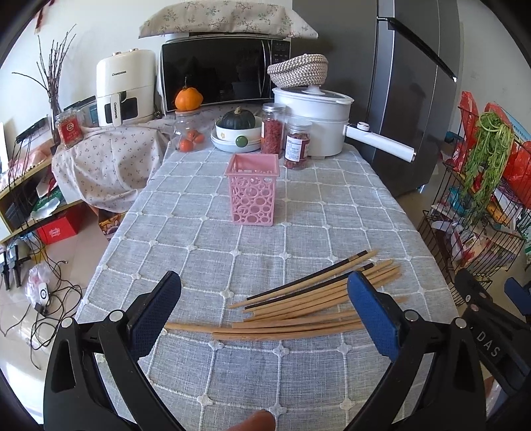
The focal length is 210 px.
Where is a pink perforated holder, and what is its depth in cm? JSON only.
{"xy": [251, 174], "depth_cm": 28.2}
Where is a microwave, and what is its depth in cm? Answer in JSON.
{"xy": [225, 66], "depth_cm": 53.5}
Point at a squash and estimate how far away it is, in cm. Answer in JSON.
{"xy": [240, 118], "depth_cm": 52.8}
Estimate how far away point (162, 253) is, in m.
0.291
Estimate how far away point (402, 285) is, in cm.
24.7
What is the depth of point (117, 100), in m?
0.441
